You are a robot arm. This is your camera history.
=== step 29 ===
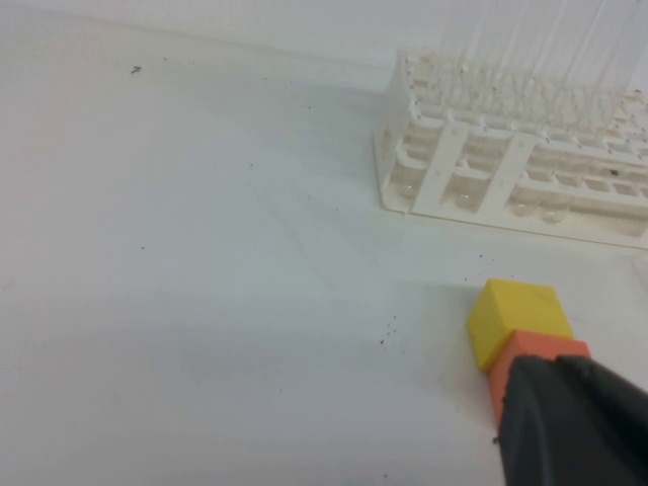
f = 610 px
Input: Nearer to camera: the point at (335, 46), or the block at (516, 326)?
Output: block at (516, 326)
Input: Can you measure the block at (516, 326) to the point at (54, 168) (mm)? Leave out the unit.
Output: 282
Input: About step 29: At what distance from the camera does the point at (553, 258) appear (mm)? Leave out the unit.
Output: 371
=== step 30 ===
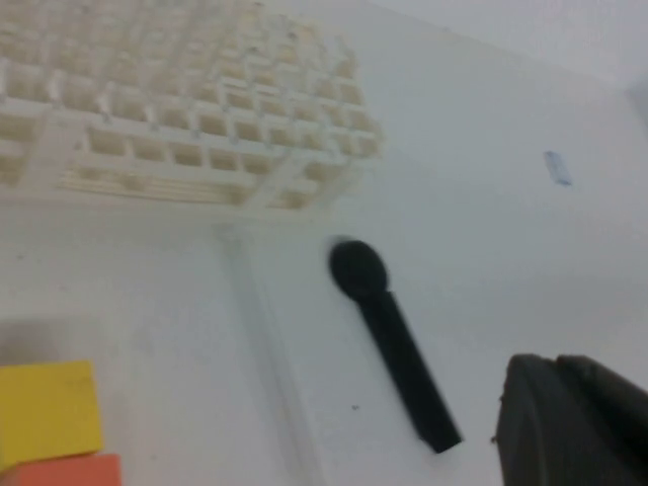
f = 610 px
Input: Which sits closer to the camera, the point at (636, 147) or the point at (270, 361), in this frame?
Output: point at (270, 361)
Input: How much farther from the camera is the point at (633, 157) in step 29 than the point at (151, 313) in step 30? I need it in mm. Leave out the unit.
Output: 89
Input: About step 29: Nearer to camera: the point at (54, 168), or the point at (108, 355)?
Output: point at (108, 355)
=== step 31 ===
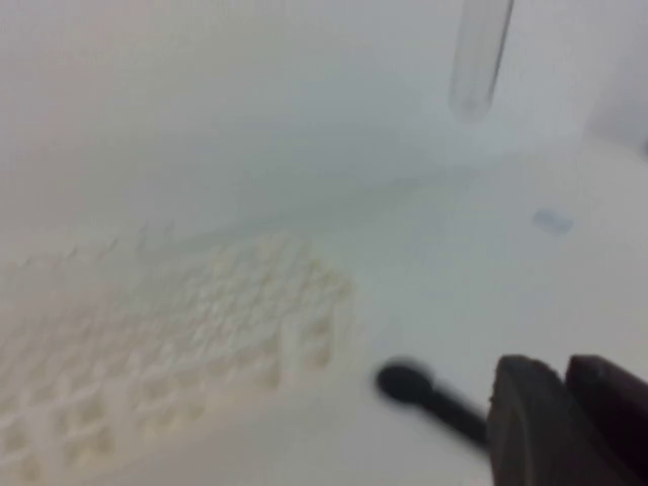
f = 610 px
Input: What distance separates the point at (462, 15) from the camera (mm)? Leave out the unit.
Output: 605
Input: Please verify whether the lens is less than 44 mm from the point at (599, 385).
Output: no
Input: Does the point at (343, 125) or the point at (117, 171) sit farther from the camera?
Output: point at (343, 125)
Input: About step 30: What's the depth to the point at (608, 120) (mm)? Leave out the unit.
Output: 585
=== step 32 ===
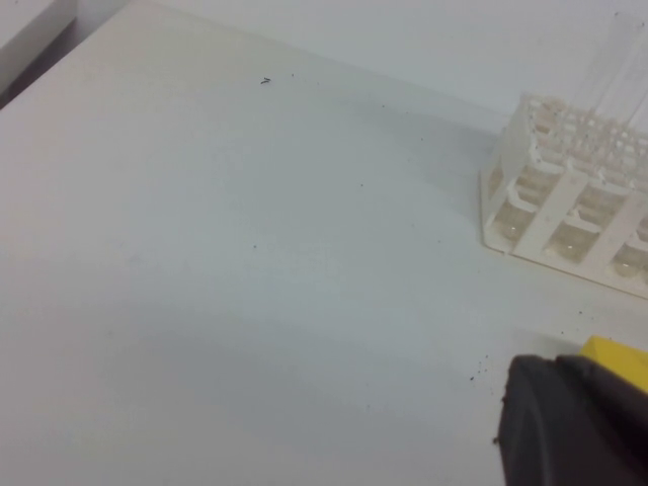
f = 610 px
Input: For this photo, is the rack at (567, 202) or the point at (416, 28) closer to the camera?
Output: rack at (567, 202)
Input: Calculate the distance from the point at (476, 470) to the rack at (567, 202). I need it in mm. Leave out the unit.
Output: 211
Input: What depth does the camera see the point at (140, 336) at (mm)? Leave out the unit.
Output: 341
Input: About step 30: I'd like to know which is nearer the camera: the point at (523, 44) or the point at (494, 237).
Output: point at (494, 237)
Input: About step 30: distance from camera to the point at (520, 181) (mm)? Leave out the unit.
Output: 470
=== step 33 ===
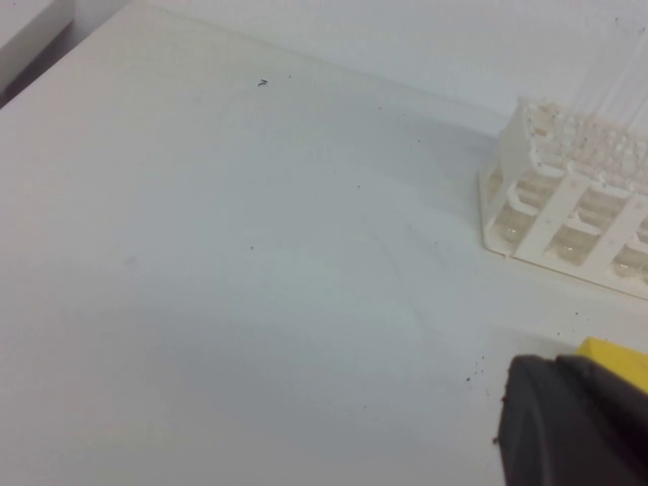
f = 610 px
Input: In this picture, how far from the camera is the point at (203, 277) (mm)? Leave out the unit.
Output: 389
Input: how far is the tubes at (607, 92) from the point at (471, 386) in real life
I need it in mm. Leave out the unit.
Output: 418
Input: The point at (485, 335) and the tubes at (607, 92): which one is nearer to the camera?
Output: point at (485, 335)
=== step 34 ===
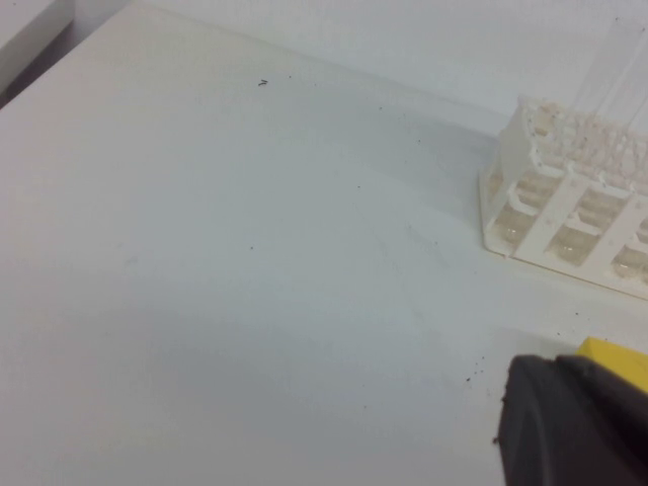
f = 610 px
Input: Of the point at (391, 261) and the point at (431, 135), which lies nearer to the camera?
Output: point at (391, 261)
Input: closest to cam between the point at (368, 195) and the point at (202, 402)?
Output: point at (202, 402)
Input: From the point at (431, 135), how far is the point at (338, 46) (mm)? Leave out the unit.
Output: 169
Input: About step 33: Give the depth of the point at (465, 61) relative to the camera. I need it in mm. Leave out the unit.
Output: 670
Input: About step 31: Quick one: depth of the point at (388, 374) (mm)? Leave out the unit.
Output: 420
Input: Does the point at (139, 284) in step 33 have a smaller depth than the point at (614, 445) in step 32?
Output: no
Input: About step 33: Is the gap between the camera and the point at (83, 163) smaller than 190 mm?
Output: no
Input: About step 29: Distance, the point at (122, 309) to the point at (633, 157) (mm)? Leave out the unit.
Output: 302
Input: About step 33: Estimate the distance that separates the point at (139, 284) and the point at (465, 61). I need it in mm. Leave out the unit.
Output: 460
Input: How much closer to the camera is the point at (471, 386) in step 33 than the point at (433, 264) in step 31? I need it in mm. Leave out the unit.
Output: 161
